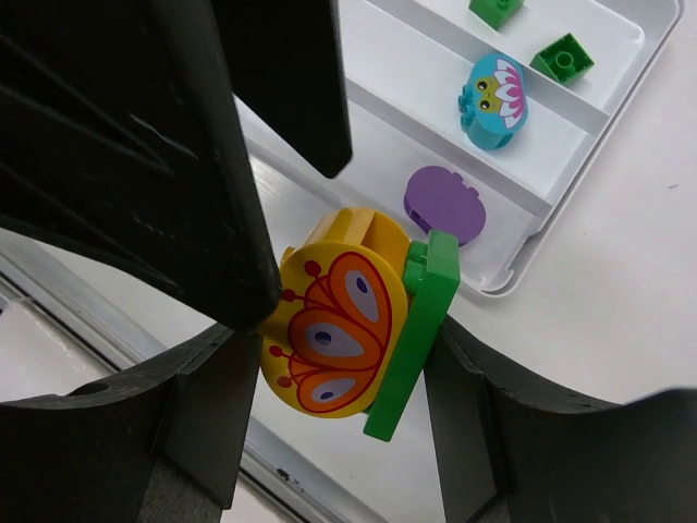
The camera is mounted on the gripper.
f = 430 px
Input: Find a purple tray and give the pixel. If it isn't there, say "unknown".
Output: unknown
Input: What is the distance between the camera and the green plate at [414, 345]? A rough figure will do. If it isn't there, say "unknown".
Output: It's roughly 12 cm from the lens.
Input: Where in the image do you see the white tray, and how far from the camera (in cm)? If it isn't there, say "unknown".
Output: [414, 55], 35 cm
